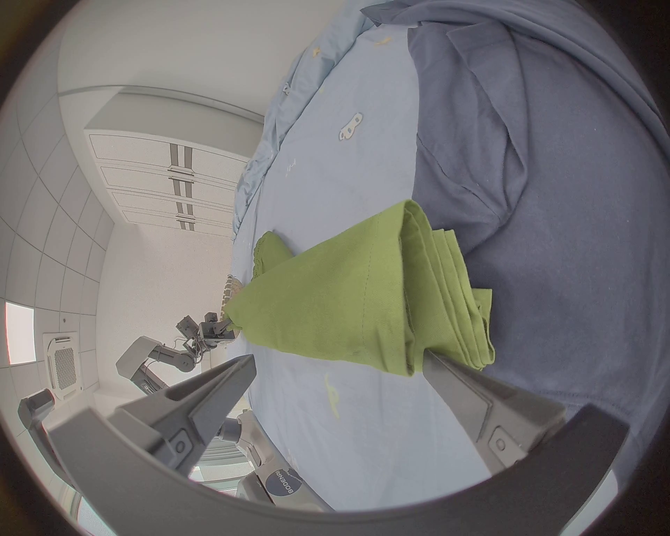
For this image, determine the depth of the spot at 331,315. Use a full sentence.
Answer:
The estimated depth of the spot at 331,315 from the camera is 10.8 centimetres.
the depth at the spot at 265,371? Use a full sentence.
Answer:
The range from the camera to the spot at 265,371 is 37.9 centimetres.
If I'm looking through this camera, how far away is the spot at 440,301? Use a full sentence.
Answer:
The image puts the spot at 440,301 at a depth of 7.7 centimetres.
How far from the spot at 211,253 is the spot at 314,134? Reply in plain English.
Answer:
Straight-line distance, the spot at 314,134 to the spot at 211,253: 284.0 centimetres.
